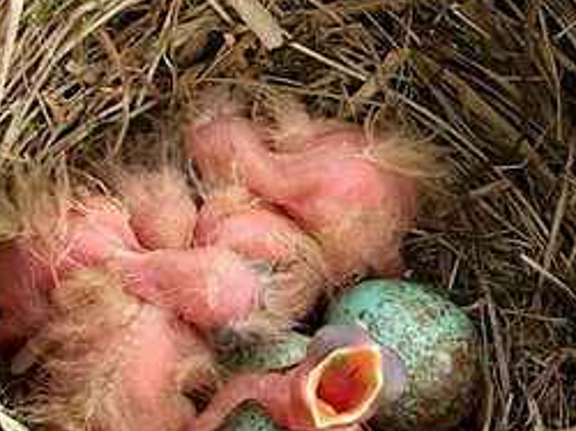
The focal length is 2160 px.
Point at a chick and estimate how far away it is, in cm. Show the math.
Position in the image: (323, 183)
Endpoints: (192, 127), (413, 220)
Apparent size = √((413 − 192)² + (220 − 127)²) = 240 px
True size ≈ 3.7 cm
Distance from the camera = focal length × true size / apparent size = 2160 × 3.7 / 240 = 33.3 cm
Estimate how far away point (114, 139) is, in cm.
33.3
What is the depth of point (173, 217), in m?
0.328
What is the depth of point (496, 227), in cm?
33.9
